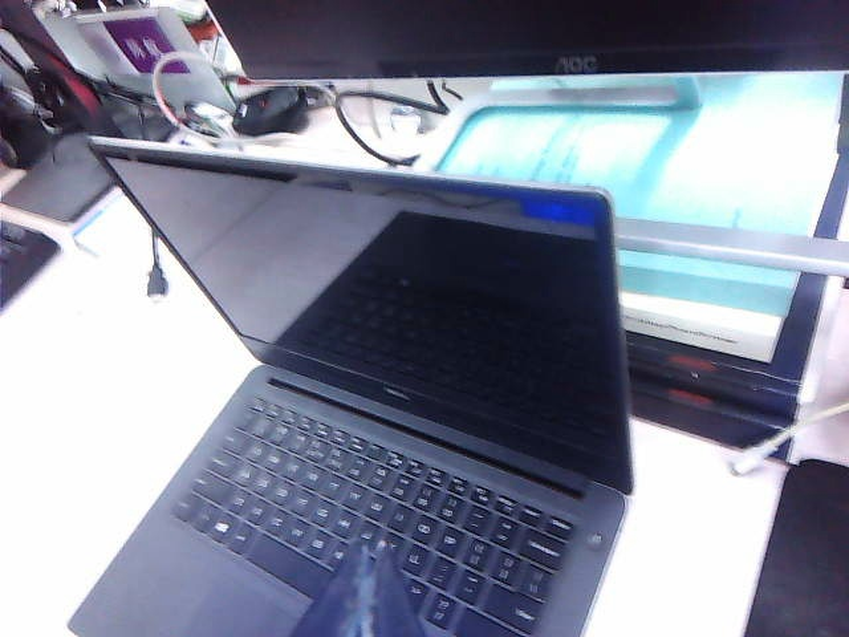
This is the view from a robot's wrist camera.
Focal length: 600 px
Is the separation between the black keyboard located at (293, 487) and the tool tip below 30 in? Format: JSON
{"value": true}

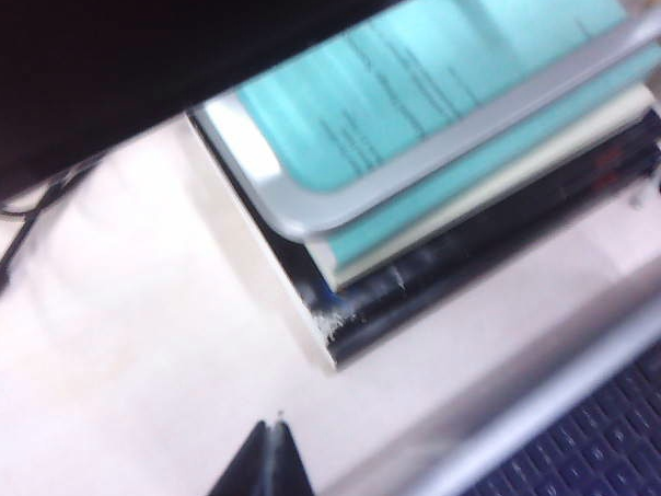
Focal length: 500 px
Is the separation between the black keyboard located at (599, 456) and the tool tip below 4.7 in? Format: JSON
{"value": false}

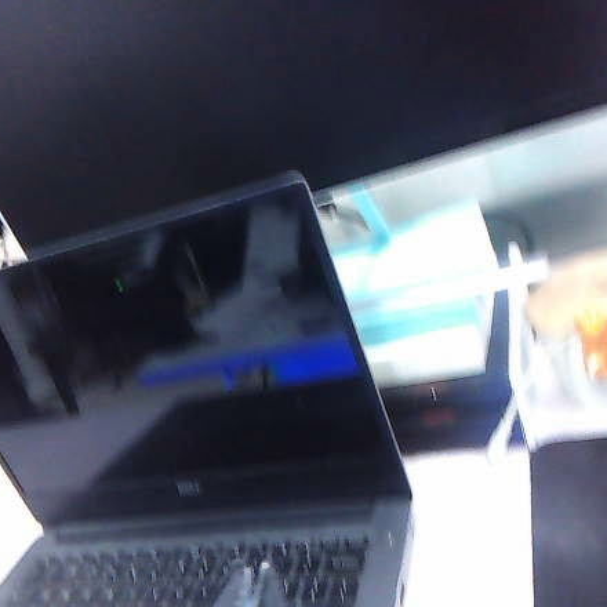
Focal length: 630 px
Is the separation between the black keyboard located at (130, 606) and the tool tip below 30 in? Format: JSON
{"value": true}

